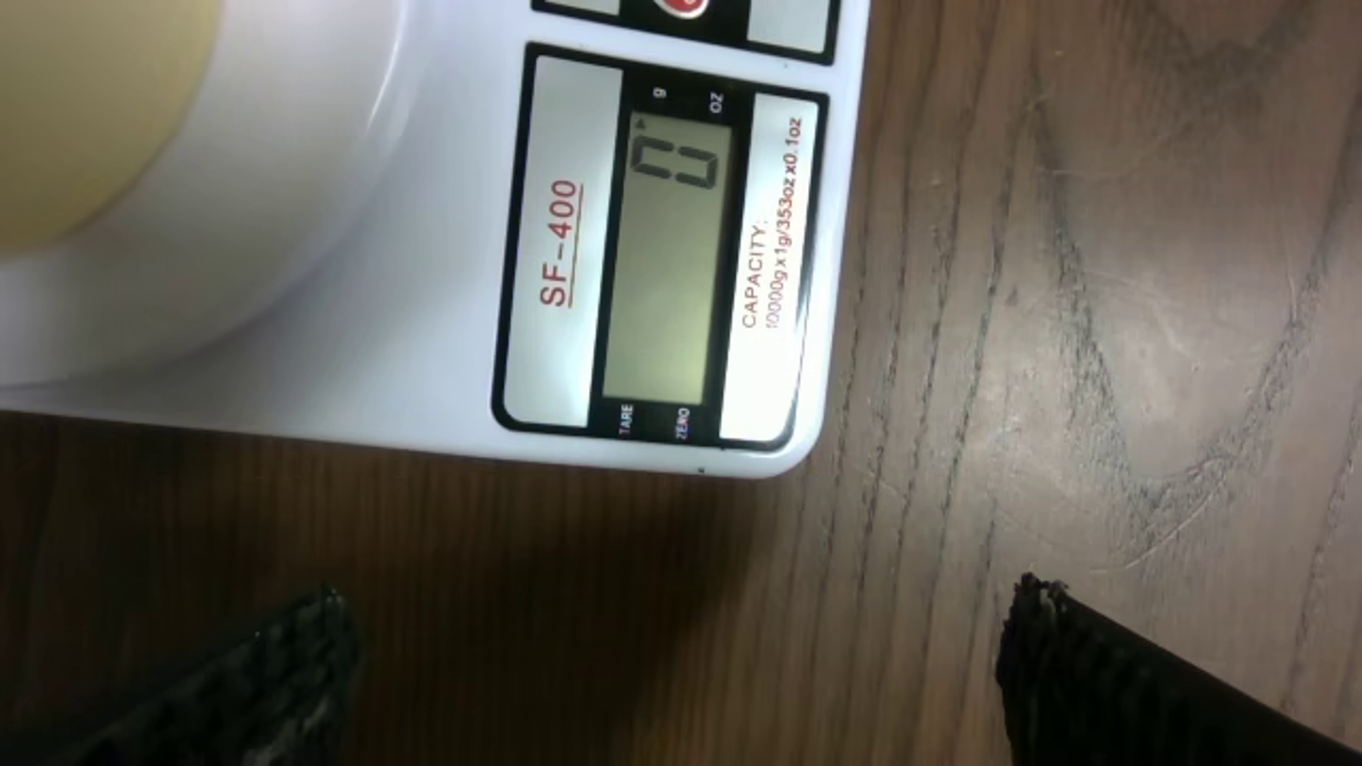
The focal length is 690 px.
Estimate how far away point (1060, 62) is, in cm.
14.9
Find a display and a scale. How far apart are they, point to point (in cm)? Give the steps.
Display: pixel (669, 245), depth ~ 12.8 cm
Scale: pixel (560, 307), depth ~ 12.5 cm
Offset across the image ~ 2.3 cm
Depth offset = 12.8 - 12.5 = 0.3 cm
Straight-line distance = sqrt(offset across the image**2 + depth offset**2) = sqrt(2.3**2 + 0.3**2) = 2.3 cm
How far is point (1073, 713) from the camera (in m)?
0.083
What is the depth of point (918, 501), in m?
0.152
